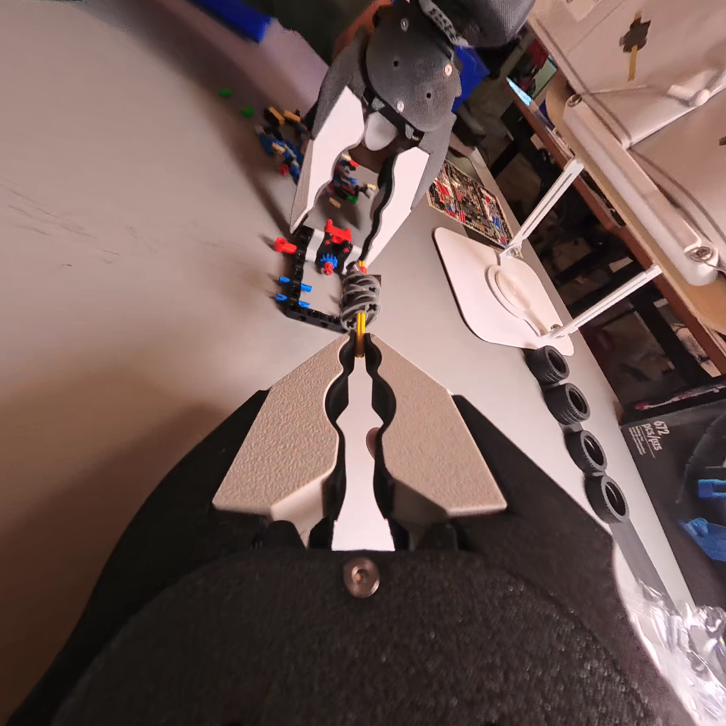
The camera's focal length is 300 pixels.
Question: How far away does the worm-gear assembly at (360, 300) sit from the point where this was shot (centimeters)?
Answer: 15.4 centimeters.

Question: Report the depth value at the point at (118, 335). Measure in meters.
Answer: 0.155 meters.

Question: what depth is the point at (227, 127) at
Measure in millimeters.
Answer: 271 millimeters.

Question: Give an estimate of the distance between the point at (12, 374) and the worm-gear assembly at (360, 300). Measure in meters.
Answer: 0.153 meters.

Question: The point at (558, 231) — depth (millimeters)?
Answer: 1660 millimeters.

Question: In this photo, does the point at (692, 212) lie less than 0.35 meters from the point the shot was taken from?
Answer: Yep.

